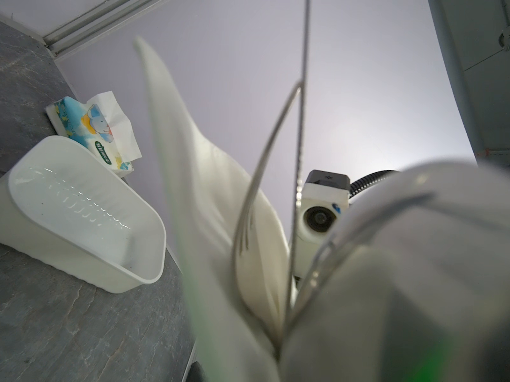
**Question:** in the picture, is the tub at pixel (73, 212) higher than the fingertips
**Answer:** yes

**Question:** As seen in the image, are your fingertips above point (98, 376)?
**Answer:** yes

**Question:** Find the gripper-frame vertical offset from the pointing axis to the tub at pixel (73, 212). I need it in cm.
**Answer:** down 10.4

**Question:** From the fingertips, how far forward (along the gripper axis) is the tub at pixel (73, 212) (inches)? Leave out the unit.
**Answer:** 9.5

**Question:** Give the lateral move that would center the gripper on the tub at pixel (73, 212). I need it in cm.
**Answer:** left 32.5

